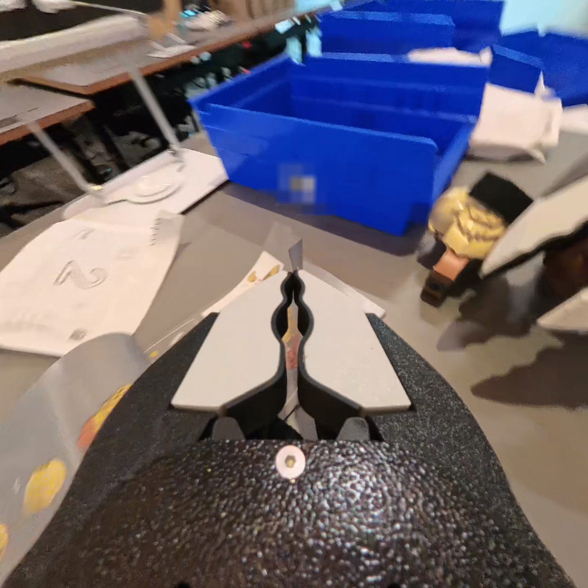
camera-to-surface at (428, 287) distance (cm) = 21.9
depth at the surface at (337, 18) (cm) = 47.8
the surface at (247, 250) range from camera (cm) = 28.2
